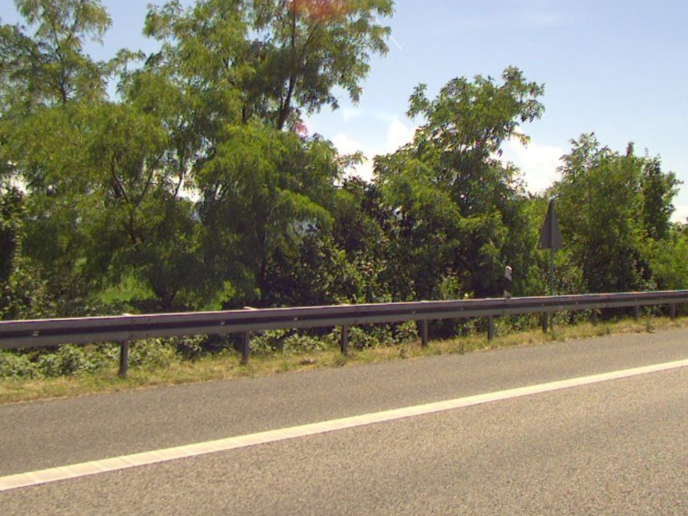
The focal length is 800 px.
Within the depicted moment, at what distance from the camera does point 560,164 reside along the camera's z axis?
25720mm

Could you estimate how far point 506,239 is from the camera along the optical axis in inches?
779

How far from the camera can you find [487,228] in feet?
63.0

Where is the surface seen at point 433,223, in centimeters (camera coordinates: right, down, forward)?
(216, -81, 1974)

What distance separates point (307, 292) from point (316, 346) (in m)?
1.64

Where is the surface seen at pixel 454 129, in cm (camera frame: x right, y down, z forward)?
(299, -338, 2222)

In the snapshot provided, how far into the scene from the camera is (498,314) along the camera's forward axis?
59.1 feet

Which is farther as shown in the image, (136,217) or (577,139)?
(577,139)

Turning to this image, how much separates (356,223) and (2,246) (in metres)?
8.14

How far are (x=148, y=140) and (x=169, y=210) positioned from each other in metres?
2.12

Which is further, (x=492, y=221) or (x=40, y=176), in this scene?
(x=492, y=221)

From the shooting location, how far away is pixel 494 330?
17.8 metres

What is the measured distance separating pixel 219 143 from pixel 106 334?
6048mm

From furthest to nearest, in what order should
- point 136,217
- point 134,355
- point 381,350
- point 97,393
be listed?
point 136,217, point 381,350, point 134,355, point 97,393

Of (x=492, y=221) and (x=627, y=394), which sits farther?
(x=492, y=221)

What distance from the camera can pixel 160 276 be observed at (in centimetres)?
1513

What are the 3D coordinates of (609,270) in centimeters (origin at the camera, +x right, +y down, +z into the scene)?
(742, 34, 2315)

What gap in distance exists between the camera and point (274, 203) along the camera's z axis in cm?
1505

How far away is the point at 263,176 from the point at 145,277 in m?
3.01

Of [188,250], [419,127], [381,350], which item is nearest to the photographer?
[381,350]

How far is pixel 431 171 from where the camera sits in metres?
20.8

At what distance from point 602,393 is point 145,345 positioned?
6.43 m

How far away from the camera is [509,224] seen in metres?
21.1
